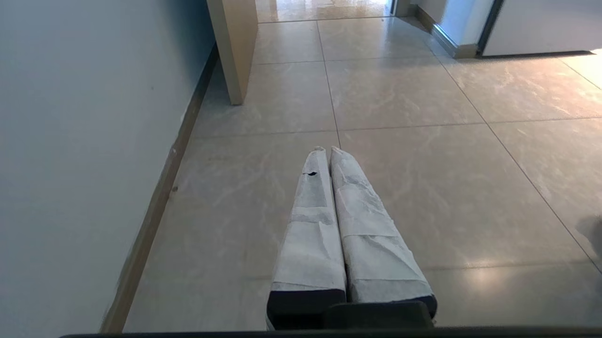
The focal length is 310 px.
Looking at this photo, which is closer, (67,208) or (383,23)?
(67,208)

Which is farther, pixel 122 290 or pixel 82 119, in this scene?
pixel 122 290

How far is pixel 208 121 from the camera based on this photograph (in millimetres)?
1320

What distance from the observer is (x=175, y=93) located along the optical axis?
1165mm

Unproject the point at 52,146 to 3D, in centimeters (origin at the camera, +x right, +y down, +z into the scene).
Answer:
(-45.5, -4.8, 55.7)

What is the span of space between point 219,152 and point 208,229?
350mm

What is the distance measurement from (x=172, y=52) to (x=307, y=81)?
0.639 metres

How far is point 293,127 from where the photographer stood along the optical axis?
126.9 cm

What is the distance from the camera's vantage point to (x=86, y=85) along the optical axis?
0.657 meters

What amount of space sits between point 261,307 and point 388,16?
6.883 ft

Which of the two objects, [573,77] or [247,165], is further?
[573,77]

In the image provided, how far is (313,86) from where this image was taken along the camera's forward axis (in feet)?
4.903

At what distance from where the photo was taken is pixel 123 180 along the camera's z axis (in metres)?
0.782

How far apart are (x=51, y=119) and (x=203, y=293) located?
20.22 inches

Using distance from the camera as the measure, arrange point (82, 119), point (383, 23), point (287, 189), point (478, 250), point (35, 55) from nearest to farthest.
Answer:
point (35, 55) → point (82, 119) → point (478, 250) → point (287, 189) → point (383, 23)

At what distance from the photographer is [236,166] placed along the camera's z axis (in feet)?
3.661

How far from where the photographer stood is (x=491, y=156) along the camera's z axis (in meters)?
1.107

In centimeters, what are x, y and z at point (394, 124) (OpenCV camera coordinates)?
(38.0, -19.9, 126.0)

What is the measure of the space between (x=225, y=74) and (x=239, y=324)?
3.173 feet

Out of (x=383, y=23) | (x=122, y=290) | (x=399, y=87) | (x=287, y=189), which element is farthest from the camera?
(x=383, y=23)

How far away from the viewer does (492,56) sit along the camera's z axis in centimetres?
164.2

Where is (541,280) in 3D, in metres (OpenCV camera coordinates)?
(0.613, 0.277, 0.781)

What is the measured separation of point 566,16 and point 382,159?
1.266 m
